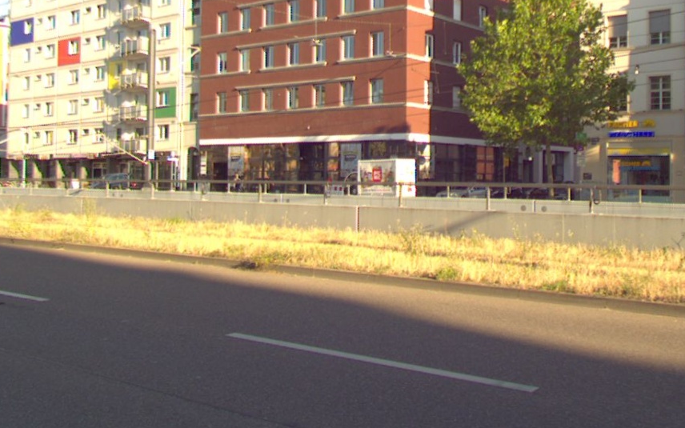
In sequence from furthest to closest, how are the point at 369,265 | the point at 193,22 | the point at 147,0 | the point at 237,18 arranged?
the point at 147,0 > the point at 193,22 > the point at 237,18 > the point at 369,265

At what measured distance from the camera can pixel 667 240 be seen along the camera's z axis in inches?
483

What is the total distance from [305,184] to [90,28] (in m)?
30.2

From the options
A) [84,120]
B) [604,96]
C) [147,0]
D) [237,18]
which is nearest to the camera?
[604,96]

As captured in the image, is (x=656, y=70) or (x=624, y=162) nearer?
(x=656, y=70)

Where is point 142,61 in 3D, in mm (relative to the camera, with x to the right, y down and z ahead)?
(-17470, -13137, 70465)

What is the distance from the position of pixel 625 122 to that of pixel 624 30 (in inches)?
194

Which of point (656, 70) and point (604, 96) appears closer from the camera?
point (604, 96)

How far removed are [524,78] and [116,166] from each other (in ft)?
160

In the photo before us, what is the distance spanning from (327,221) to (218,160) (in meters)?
47.5

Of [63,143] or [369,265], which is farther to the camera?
[63,143]

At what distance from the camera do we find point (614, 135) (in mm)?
42156

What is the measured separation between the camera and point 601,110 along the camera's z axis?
36976 millimetres

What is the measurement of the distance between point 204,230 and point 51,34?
68.8 meters

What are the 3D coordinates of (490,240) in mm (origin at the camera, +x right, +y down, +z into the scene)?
(2669, 447, 14236)

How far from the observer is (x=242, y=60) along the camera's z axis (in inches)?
2423

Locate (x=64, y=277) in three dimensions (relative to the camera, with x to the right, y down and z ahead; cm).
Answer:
(-372, 81, 1106)

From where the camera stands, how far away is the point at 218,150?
63.6 meters

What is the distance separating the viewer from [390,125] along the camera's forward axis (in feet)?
171

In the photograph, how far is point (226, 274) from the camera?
36.7 feet

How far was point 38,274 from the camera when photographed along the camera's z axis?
38.0 ft

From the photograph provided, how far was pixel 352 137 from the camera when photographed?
54298mm

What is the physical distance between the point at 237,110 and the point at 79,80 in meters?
22.5
